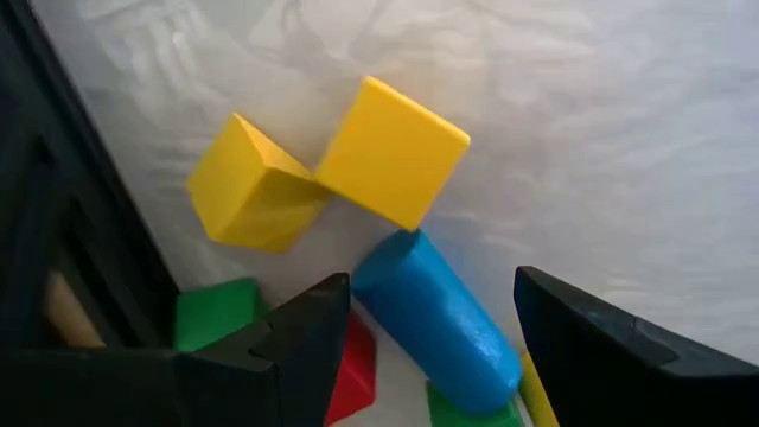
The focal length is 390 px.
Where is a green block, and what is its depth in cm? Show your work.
Position in the image: (217, 308)
Edges: (175, 328), (257, 290)
Apparent size = sqrt((257 - 175)^2 + (328 - 290)^2) = 90 px
True size: about 3.1 cm
Depth = focal length * true size / apparent size = 390 * 3.1 / 90 = 13.4 cm
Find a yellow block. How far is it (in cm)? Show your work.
Position in the image: (396, 150)
Edges: (342, 127), (441, 186)
Apparent size = sqrt((441 - 342)^2 + (186 - 127)^2) = 115 px
True size: about 2.8 cm
Depth = focal length * true size / apparent size = 390 * 2.8 / 115 = 9.5 cm
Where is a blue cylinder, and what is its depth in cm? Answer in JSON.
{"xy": [409, 290], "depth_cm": 11.3}
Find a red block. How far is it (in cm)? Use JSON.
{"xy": [351, 393], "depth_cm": 11.9}
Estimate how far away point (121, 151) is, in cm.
12.7
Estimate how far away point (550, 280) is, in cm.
9.3
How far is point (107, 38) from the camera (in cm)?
11.5
